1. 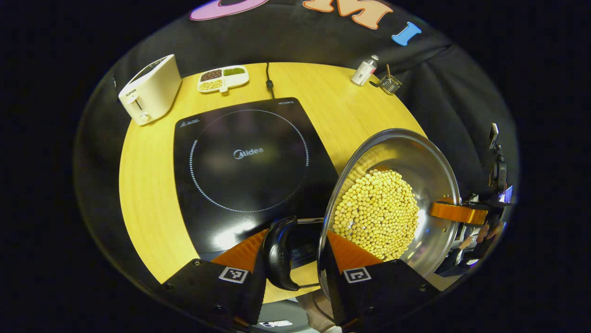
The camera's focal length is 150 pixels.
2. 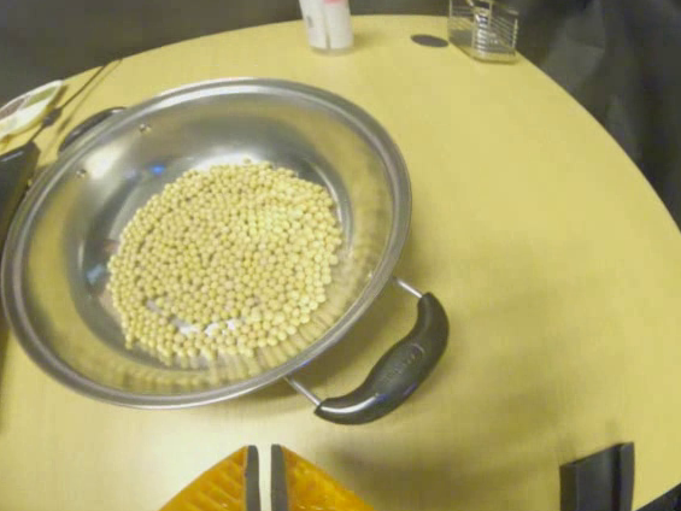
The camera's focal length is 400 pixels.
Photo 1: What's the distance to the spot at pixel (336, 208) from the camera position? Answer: Around 17.6 cm.
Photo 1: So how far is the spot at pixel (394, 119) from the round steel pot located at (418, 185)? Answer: I'd say 38.8 cm.
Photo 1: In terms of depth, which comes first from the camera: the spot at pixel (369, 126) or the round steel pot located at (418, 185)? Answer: That would be the round steel pot located at (418, 185).
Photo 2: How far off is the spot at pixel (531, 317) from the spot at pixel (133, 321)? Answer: Roughly 28.8 cm in a straight line.
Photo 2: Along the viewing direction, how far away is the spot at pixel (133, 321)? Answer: The camera is 24.6 cm from the spot at pixel (133, 321).
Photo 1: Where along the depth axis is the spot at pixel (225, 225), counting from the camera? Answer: 17.2 cm.
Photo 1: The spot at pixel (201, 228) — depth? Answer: 16.2 cm or so.
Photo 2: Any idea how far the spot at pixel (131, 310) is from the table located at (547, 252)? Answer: Close to 32.6 cm.
